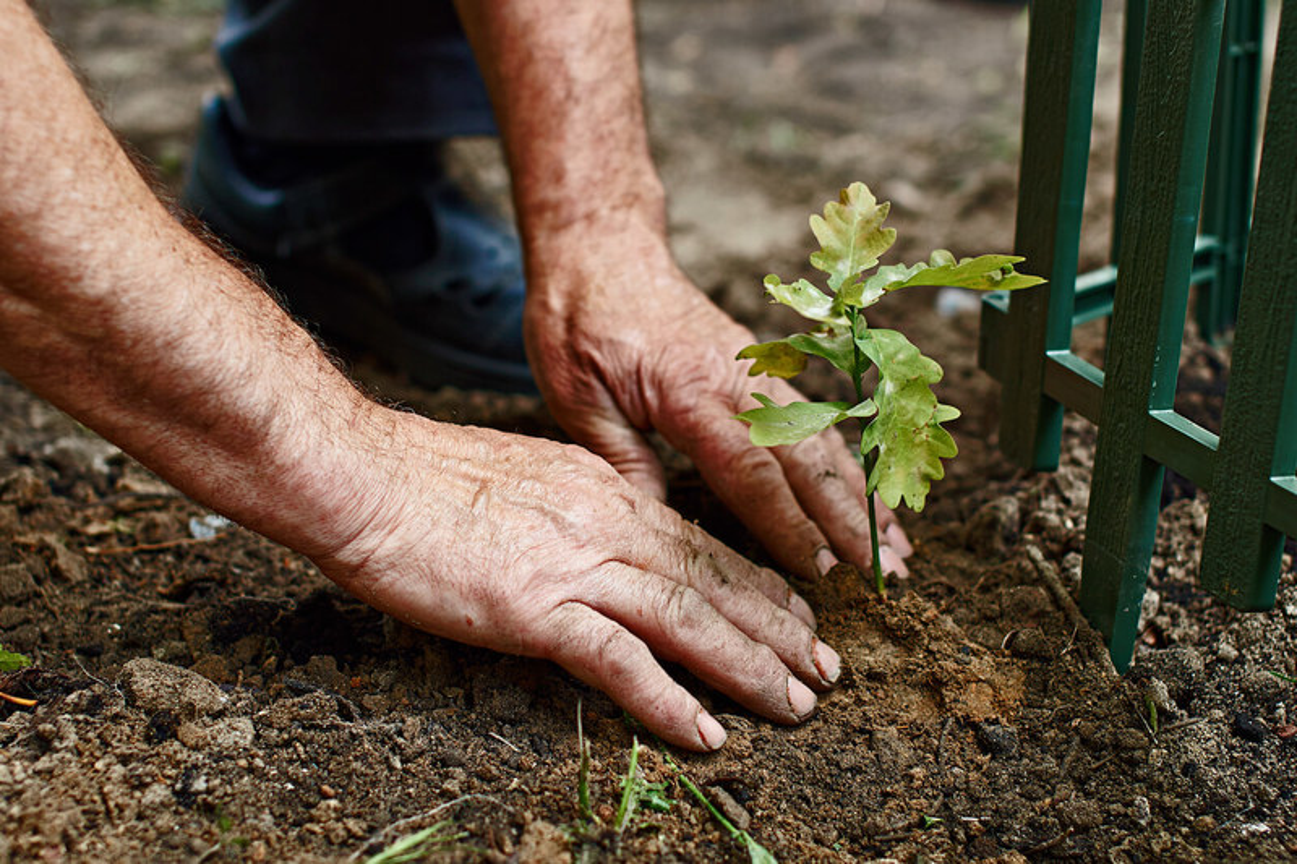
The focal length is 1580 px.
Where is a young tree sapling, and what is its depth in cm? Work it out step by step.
Location: (864, 349)
Edge pixels: (868, 187), (881, 592)
Apparent size = sqrt((881 - 868)**2 + (592 - 187)**2) = 405 px
Physical size ~ 13.4 cm
Depth = focal length * physical size / apparent size = 1580 * 13.4 / 405 = 52.3 cm
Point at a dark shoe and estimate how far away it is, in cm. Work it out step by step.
Location: (370, 250)
Edge pixels: (195, 146), (532, 380)
Apparent size = sqrt((532 - 195)**2 + (380 - 146)**2) = 410 px
Physical size ~ 22.6 cm
Depth = focal length * physical size / apparent size = 1580 * 22.6 / 410 = 87.1 cm
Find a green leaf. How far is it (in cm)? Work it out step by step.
Location: (905, 420)
Edge pixels: (895, 331), (916, 511)
Apparent size = sqrt((916 - 895)**2 + (511 - 331)**2) = 181 px
Physical size ~ 5.9 cm
Depth = focal length * physical size / apparent size = 1580 * 5.9 / 181 = 51.5 cm
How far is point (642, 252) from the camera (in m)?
0.67
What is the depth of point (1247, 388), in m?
0.49
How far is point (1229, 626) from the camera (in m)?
0.58
